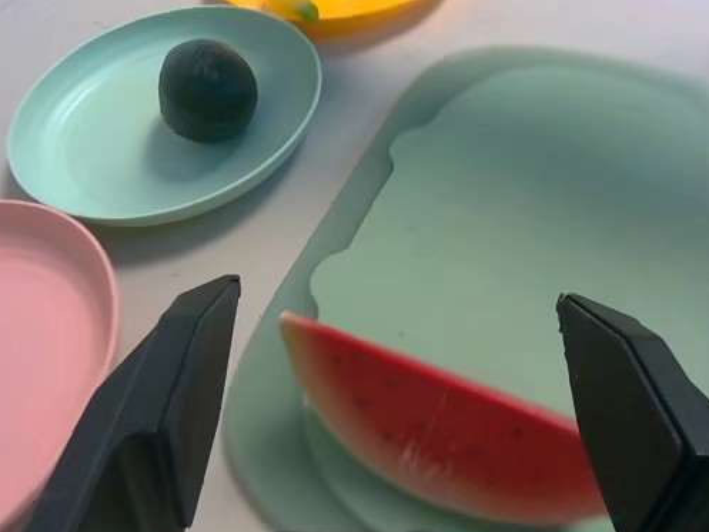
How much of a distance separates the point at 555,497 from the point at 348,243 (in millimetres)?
154

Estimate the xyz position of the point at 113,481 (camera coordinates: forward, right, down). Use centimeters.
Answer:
(7.4, -3.2, 2.9)

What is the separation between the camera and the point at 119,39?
38.2 cm

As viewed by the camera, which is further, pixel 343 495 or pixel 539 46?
pixel 539 46

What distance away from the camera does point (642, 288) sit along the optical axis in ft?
0.811

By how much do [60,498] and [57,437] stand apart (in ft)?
0.625

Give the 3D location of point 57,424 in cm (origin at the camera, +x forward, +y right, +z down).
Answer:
(23.5, -12.6, 6.7)

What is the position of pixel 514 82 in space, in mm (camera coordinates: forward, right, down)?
(340, 96, -111)

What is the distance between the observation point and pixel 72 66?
1.206 feet

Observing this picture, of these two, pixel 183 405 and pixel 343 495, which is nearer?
pixel 183 405

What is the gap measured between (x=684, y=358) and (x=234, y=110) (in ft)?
0.828

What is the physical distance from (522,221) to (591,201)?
3.6 centimetres

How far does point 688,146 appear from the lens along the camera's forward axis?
0.960 ft

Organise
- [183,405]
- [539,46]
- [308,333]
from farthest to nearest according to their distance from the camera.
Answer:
[539,46] → [308,333] → [183,405]

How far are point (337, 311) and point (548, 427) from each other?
120 millimetres

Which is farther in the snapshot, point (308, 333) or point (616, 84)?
point (616, 84)

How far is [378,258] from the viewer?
0.893ft

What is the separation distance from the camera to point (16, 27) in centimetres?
45.2

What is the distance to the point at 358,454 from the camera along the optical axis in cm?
19.3

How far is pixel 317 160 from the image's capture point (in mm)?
319

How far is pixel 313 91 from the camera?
32.9 centimetres

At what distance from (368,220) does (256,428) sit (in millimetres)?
118

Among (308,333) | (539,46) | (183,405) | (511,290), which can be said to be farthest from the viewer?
(539,46)
